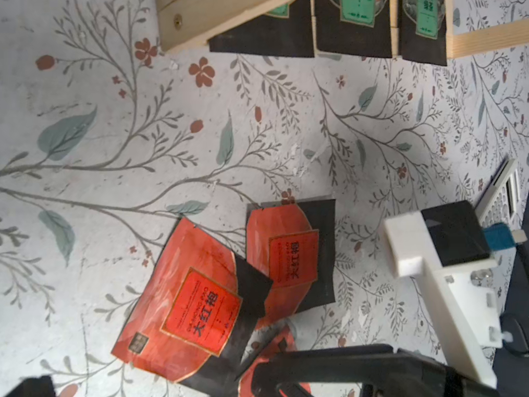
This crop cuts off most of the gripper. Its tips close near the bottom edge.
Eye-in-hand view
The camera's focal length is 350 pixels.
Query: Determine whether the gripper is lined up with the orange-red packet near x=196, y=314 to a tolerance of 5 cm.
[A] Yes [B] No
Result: [B]
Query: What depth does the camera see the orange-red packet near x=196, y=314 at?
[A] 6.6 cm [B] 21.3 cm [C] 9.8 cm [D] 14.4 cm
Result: [B]
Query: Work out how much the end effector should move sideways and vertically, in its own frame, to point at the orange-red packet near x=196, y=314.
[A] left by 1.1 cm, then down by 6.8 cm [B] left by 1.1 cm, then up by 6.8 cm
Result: [A]
